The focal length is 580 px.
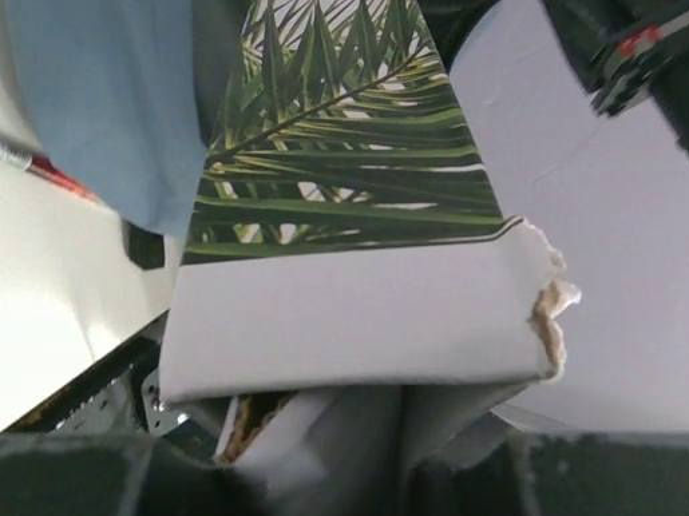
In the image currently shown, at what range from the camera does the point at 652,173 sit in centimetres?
59.6

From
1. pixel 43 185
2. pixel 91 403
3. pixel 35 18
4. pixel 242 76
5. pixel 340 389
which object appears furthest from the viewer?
pixel 91 403

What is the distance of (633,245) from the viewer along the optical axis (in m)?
0.636

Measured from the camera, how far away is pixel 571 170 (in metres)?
0.635

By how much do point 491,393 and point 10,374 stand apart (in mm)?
365

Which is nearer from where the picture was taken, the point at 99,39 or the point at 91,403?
the point at 99,39

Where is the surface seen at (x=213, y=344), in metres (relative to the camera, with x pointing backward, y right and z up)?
(-0.069, -0.016, -0.010)

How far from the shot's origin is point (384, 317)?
68 millimetres

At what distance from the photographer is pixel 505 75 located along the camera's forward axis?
0.620 m

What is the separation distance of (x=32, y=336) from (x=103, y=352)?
0.224 ft

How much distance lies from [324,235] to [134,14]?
288 mm

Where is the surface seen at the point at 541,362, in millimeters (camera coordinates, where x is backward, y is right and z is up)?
(-64, 22, -12)

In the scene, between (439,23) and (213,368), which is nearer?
(213,368)

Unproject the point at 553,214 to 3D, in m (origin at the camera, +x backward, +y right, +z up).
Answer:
(-0.667, 0.244, 0.051)

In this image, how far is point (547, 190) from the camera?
65.7cm

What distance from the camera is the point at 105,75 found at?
32.4 centimetres

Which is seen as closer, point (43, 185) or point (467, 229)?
point (467, 229)

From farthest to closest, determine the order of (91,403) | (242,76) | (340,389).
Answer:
(91,403)
(242,76)
(340,389)

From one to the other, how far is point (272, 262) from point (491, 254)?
0.093ft

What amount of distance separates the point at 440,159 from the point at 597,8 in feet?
0.878

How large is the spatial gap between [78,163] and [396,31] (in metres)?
0.275

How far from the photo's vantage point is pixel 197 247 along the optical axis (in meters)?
0.079

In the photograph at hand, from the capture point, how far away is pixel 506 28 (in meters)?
0.597
